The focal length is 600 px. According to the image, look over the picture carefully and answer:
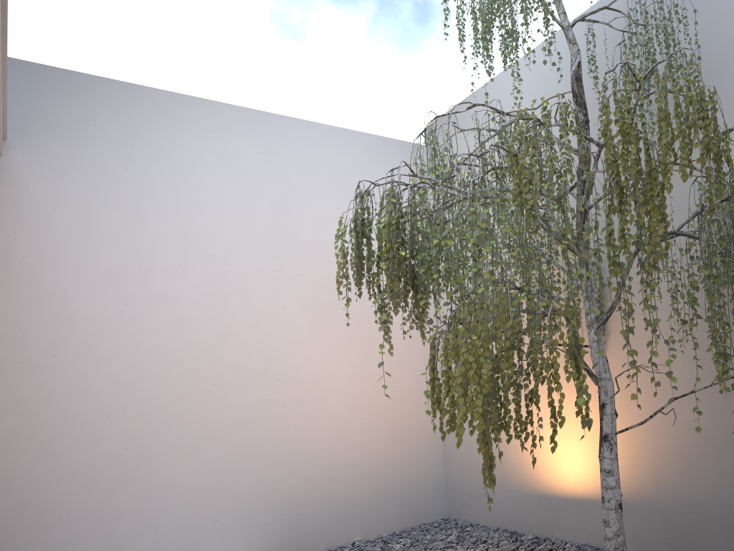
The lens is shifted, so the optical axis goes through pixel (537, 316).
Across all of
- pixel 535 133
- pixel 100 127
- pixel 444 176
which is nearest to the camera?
pixel 535 133

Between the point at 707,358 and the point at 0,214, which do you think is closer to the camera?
the point at 707,358

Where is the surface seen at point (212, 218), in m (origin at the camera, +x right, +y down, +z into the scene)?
(-2.23, -0.67, 4.13)

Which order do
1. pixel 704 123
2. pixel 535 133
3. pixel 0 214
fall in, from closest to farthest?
pixel 704 123 → pixel 535 133 → pixel 0 214

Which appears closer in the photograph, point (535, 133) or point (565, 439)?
point (535, 133)

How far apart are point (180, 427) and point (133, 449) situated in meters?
0.27

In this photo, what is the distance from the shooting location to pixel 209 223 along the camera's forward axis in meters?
4.11

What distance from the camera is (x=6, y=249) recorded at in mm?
3399

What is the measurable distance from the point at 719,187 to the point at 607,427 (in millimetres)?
1316

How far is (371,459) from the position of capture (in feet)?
15.2

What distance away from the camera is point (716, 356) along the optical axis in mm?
2272

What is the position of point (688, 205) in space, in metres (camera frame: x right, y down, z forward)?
(0.81, -0.60, 3.27)

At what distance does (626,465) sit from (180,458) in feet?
9.19

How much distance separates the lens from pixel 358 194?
2.71 m

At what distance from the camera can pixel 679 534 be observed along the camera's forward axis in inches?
129

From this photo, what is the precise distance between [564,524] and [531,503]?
339mm

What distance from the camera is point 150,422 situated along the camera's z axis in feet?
12.3

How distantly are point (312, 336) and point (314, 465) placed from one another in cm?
94

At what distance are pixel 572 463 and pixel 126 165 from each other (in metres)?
3.46

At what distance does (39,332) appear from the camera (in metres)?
3.45

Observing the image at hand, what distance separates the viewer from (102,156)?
376 cm

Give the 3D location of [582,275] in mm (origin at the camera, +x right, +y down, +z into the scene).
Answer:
(156, -143, 2091)

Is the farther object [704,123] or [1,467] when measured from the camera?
[1,467]
